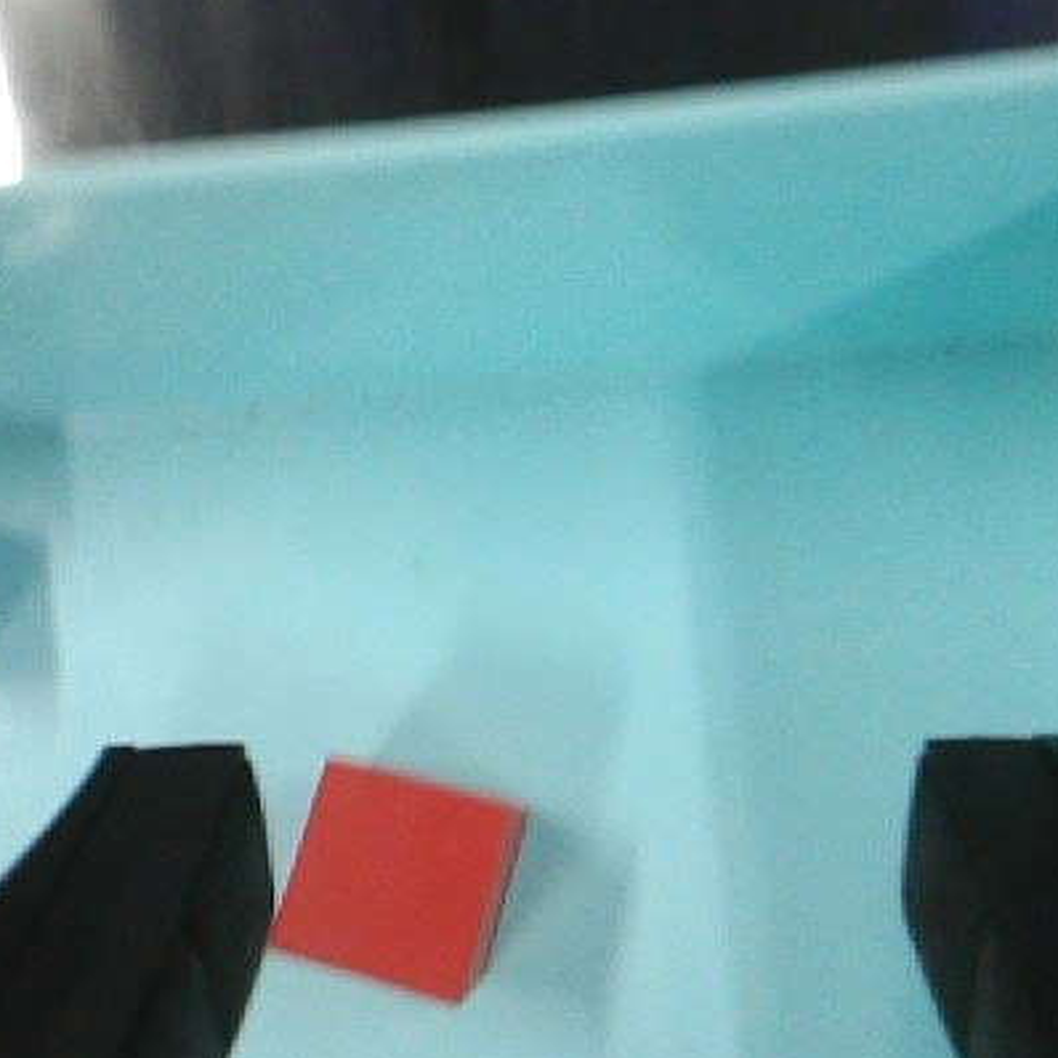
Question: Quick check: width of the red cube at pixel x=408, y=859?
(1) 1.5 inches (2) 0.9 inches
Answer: 1

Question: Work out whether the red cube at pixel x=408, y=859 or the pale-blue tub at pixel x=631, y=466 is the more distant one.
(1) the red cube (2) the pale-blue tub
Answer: 2

